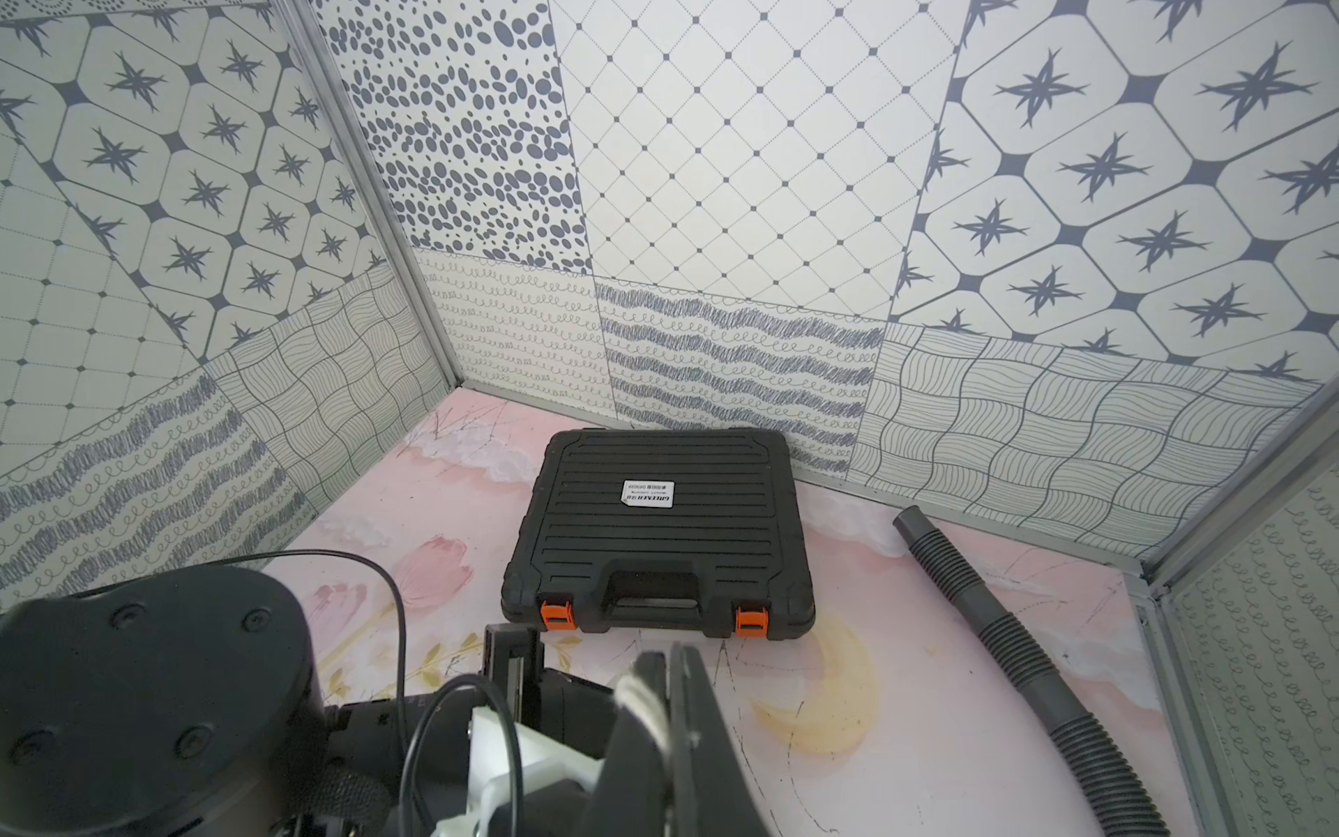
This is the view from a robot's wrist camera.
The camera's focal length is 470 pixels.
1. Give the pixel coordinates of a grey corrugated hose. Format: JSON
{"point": [1016, 636]}
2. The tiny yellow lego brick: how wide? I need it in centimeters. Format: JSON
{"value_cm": null}
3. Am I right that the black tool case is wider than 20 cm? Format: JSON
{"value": true}
